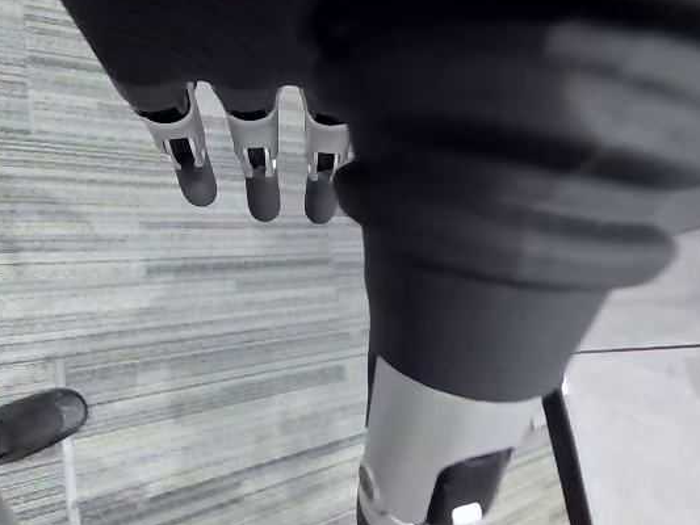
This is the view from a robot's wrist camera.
Roughly how far is the point at (649, 326) from the point at (99, 96) in the actual scene (cm)? Around 113.7 cm.
What's the straight distance from the point at (294, 328) over to the point at (108, 108) (cm)? Around 47.4 cm.
How far is the point at (294, 328) from me, looking through this camera (cm)? Around 71.6 cm.
I'm trying to tell which is farther from the camera, the point at (284, 502) or the point at (585, 103). The point at (284, 502).
